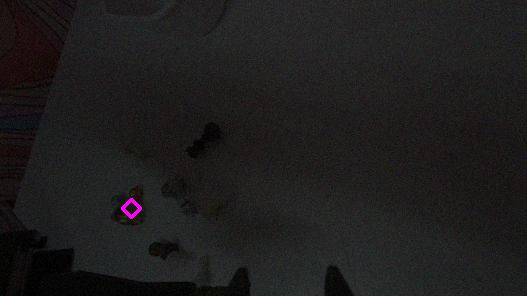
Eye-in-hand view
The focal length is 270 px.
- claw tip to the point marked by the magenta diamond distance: 28.7 centimeters
